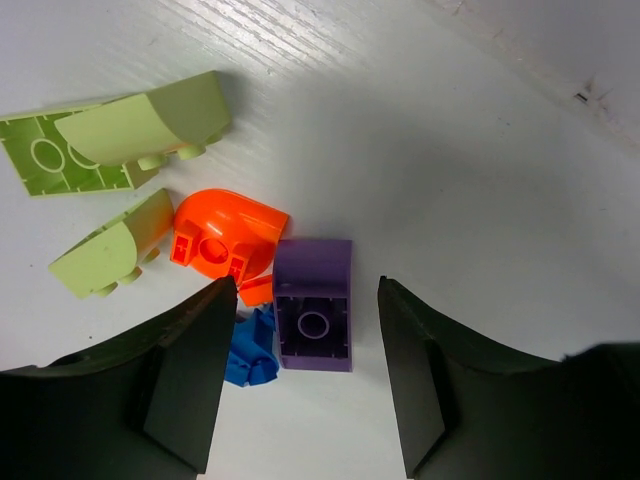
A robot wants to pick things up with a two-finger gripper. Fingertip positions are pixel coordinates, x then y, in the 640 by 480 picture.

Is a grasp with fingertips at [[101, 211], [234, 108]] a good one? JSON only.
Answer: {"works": false, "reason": "finger_hits_object"}

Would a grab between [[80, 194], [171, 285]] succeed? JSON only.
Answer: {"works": true}

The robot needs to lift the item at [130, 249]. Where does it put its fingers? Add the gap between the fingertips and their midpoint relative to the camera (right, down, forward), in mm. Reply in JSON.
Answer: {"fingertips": [[180, 287], [311, 204]], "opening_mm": 80, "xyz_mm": [-37, 4, 171]}

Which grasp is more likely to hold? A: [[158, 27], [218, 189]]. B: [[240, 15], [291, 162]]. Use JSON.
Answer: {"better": "A", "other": "misses"}

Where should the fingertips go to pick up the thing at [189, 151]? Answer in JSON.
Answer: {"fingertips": [[138, 51], [196, 185]]}

